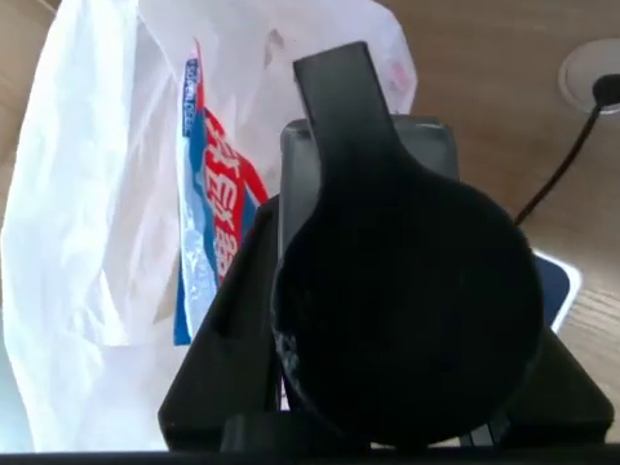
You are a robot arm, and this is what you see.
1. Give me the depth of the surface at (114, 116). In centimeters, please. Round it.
That's 20 centimeters.
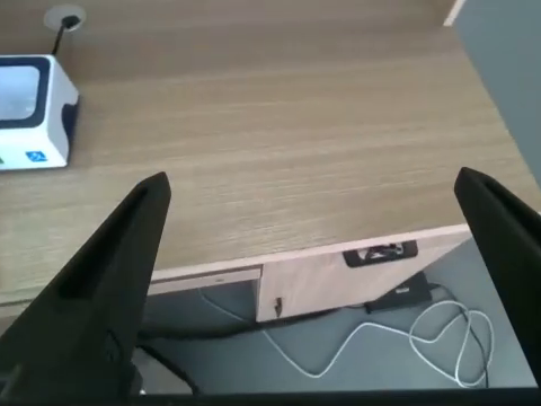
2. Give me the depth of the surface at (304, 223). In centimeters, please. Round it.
That's 41 centimeters.
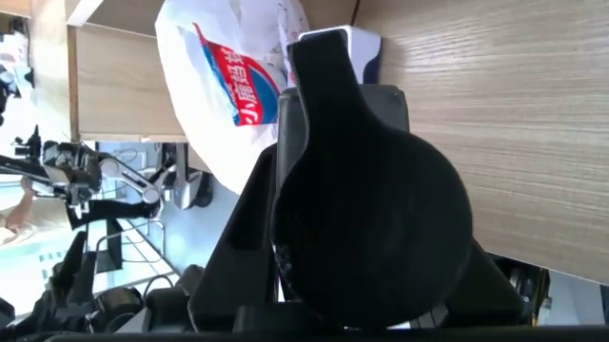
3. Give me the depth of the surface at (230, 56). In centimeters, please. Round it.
That's 47 centimeters.
